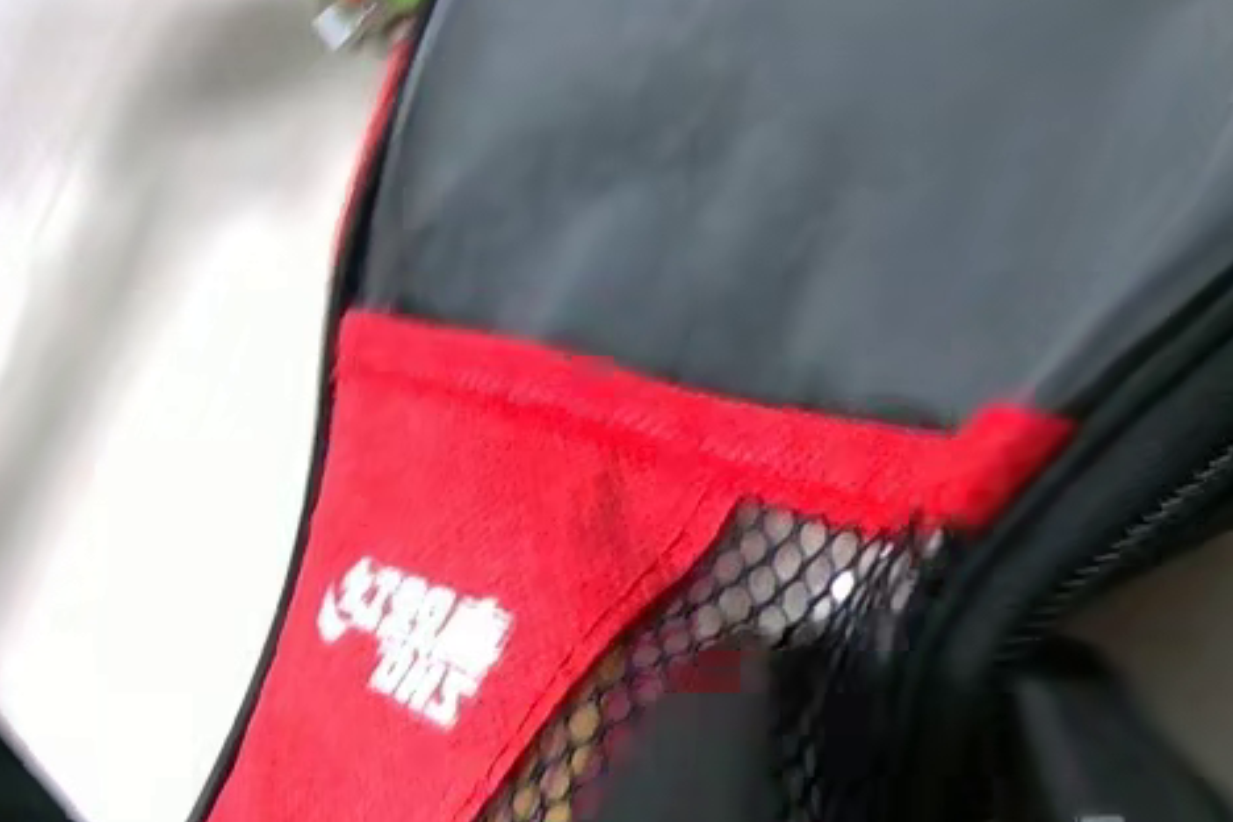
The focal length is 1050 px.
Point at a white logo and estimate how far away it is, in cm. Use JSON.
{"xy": [441, 638], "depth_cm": 12.4}
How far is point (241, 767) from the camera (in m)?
0.142
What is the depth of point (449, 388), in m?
0.138
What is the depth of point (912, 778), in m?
0.086
